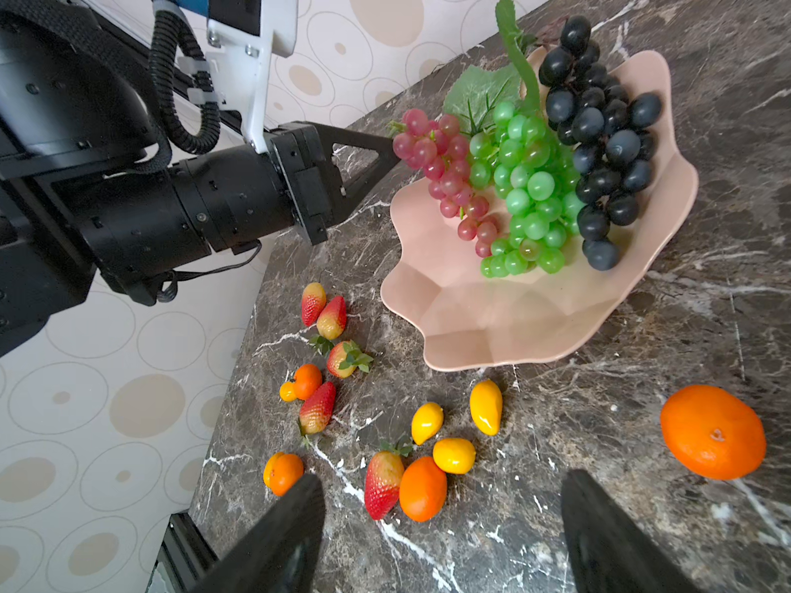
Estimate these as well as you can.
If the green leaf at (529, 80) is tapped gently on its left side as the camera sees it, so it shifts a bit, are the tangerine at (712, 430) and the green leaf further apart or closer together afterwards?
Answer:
closer together
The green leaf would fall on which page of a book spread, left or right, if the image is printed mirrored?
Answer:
left
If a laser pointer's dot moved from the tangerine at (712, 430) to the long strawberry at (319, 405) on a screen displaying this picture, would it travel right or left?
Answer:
left
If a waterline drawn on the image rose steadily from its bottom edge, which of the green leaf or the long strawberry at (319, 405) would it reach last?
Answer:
the green leaf
